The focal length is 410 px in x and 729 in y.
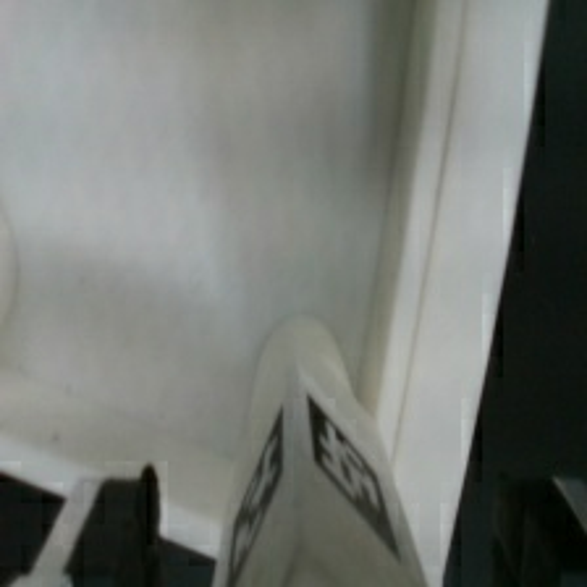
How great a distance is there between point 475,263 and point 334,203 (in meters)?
0.046

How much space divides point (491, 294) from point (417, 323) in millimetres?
21

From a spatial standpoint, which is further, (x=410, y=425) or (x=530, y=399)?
(x=530, y=399)

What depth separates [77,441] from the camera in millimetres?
149

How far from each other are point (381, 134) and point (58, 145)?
0.107 metres

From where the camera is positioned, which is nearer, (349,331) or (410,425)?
(410,425)

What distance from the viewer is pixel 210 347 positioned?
0.146 m

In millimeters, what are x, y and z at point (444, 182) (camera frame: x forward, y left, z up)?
(114, -40, 17)

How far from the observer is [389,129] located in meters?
0.137

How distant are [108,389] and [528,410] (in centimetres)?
15.0

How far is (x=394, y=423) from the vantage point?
0.402 feet

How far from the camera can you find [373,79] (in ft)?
0.444

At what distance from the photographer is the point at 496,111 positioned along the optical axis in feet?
0.368

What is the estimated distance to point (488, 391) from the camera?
5.86 inches

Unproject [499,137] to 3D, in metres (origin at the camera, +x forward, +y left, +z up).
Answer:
(0.113, -0.055, 0.023)

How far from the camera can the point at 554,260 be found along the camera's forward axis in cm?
14.4
